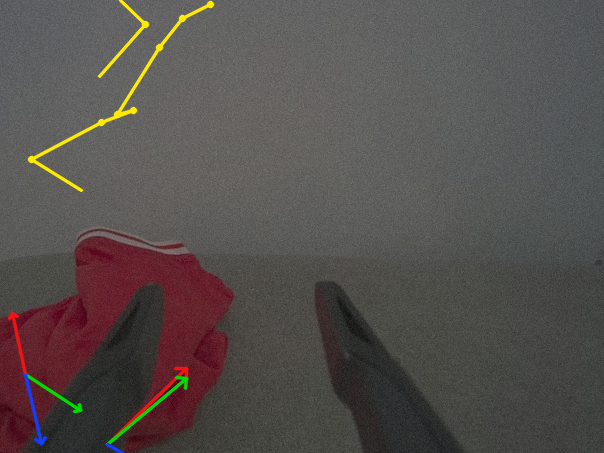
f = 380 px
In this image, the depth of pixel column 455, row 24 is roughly 50.8 cm.
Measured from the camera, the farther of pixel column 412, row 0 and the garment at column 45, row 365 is pixel column 412, row 0.
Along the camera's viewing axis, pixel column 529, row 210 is 67.7 cm out.
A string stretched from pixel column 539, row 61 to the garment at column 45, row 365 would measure 66.3 cm.
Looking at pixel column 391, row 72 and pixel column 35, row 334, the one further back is pixel column 391, row 72.
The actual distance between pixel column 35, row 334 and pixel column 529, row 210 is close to 71.4 cm.
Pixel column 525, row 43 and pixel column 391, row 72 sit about 18.5 cm from each other.
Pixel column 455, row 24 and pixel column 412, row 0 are 6.8 cm apart.
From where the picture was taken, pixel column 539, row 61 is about 55.9 cm away.
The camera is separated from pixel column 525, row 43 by 54.3 cm.
